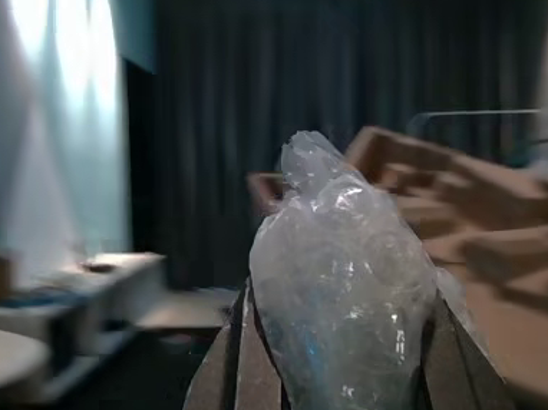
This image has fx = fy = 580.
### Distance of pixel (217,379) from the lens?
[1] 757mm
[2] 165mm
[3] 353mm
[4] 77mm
[4]

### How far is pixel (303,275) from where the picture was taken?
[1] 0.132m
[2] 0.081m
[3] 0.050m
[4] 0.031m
[2]

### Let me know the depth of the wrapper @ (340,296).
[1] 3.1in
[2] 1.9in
[1]

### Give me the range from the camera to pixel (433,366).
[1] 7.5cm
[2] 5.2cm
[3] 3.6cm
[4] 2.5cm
[1]

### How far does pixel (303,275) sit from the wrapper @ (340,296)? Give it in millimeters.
6mm

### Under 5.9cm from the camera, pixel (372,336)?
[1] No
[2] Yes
[1]

